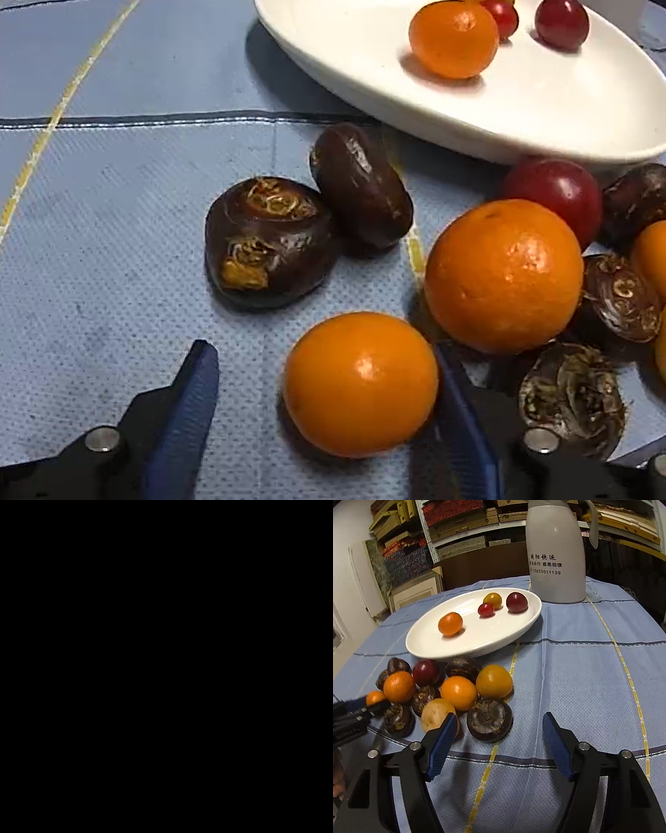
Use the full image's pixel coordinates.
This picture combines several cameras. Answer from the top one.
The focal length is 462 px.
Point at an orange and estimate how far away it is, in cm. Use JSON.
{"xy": [360, 383], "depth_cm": 9.3}
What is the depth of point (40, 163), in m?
0.173
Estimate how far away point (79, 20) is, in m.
0.263
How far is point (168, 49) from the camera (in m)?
0.236
